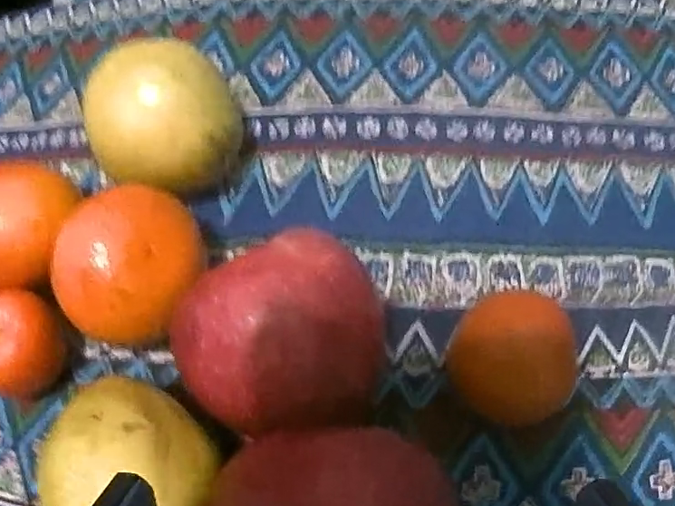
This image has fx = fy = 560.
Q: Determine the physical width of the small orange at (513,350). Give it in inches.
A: 1.7
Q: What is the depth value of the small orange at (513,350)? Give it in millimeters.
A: 176
